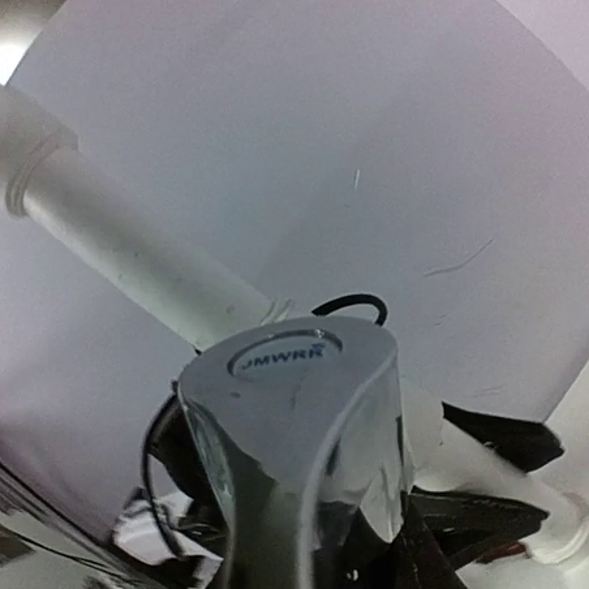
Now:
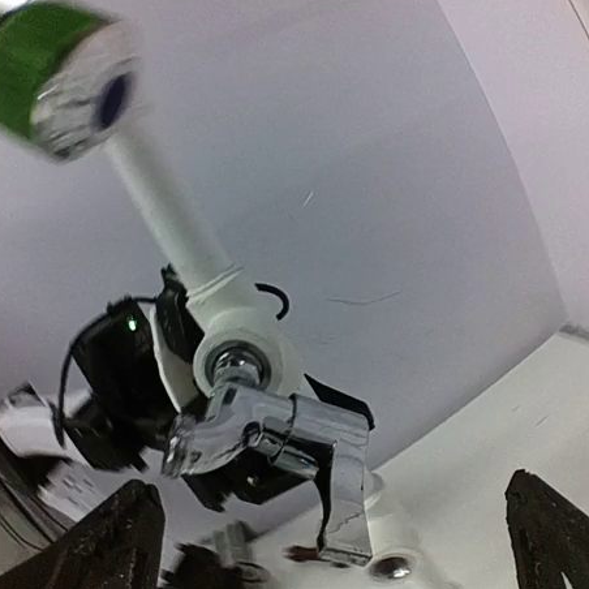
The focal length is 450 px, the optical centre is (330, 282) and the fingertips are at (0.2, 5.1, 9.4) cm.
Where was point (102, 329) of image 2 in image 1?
[168, 420]
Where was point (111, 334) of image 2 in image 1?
[181, 423]
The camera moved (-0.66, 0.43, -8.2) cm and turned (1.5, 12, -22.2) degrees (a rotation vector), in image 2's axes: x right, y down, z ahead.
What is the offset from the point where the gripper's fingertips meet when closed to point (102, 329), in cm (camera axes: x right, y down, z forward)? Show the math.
Match in image 1: (168, 420)
Lens distortion: noticeable, but triangulation still works here
Corrected for the turn = (168, 420) rotated by (-1.5, -12, 22.2) degrees = (1, 350)
Shift in x = 1 - 102 = -101 px
Pixels from centre = 1 - 330 = -329 px
Depth = (focal length × move right - pixels from centre × move ahead) / shift = (450 × (-0.66) - (-329) × (-8.2)) / (-101) = (-297 - 2697.8) / (-101) = -2994.8 / (-101) = 29.7 cm
Right of the camera ≈ -16.6 cm
Down from the camera ≈ 3.4 cm
Offset = (right, down, depth) - fingertips = (-16.6, 3.4, 29.7) - (0.2, 5.1, 9.4) = (-16.8, -1.7, 20.3) cm
Between the fingers? no
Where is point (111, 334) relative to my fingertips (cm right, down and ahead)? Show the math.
Match in image 1: (181, 423)
Lens distortion: noticeable, but triangulation still works here
Corrected for the turn = (181, 423) rotated by (-1.5, -12, 22.2) degrees = (15, 358)
Shift in x = 15 - 111 = -96 px
Pixels from centre = 15 - 330 = -315 px
Depth = (focal length × move right - pixels from centre × move ahead) / shift = (450 × (-0.66) - (-315) × (-8.2)) / (-96) = (-297 - 2583) / (-96) = -2880 / (-96) = 30.0 cm
Right of the camera ≈ -16.0 cm
Down from the camera ≈ 3.8 cm
Offset = (right, down, depth) - fingertips = (-16.0, 3.8, 30.0) - (0.2, 5.1, 9.4) = (-16.2, -1.3, 20.6) cm
Between the fingers? no
